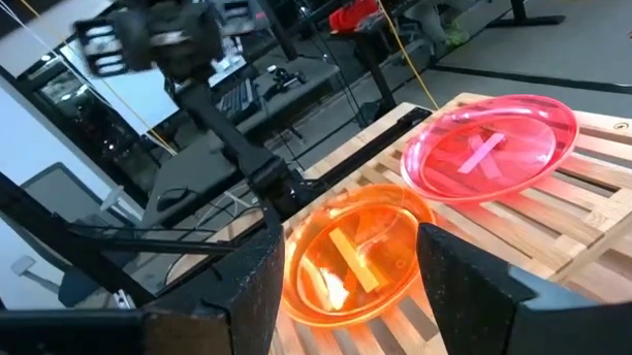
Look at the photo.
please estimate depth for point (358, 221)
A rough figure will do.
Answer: Point (358, 221) sits 34 cm from the camera.
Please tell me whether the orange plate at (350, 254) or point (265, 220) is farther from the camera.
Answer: Depth comparison of the orange plate at (350, 254) and point (265, 220): the farther is point (265, 220).
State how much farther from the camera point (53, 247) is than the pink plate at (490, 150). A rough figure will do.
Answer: Point (53, 247) is more remote from the camera than the pink plate at (490, 150) by 27 cm.
